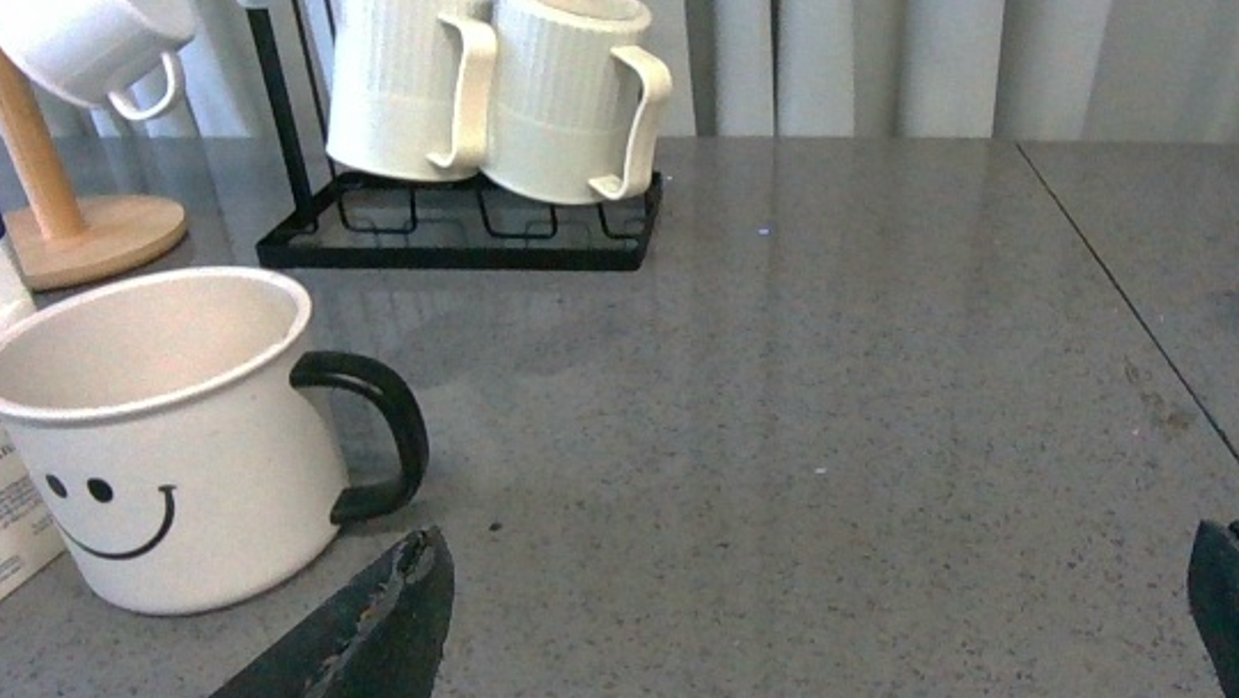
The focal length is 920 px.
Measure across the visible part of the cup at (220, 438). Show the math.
Real span ≈ 11.3 cm
Endpoints: (130, 281), (297, 571)
Span in pixels = √((297 - 130)² + (571 - 281)²) = 335 px
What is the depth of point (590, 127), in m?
0.437
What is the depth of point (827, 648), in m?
0.276
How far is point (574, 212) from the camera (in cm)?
55.5
